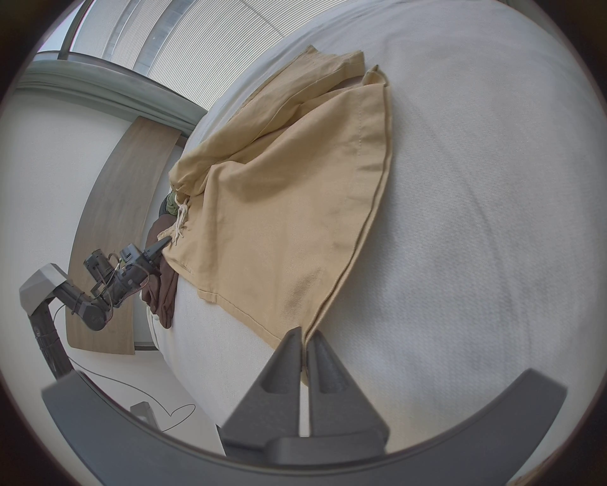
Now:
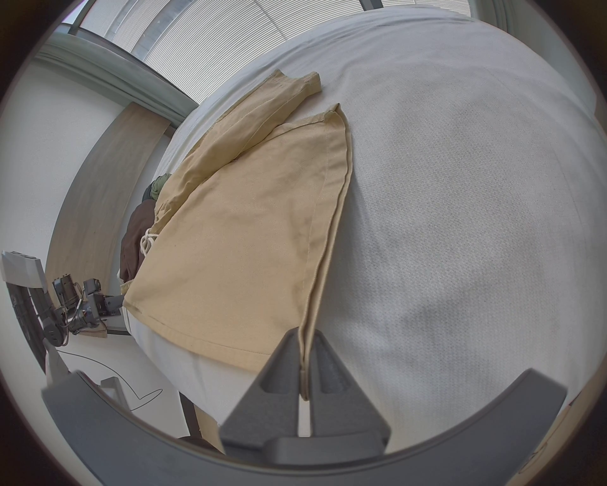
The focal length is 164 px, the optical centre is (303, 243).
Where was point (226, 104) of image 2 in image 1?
[238, 102]
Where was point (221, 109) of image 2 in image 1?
[233, 108]
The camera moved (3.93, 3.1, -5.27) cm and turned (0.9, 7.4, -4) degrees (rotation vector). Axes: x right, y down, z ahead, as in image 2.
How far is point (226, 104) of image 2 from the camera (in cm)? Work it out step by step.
In image 1: (238, 102)
Lens distortion: too large to triangulate
Depth by eye: about 38.9 cm
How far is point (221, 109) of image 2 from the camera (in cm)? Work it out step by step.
In image 1: (233, 108)
Lens distortion: too large to triangulate
Depth by eye: about 39.3 cm
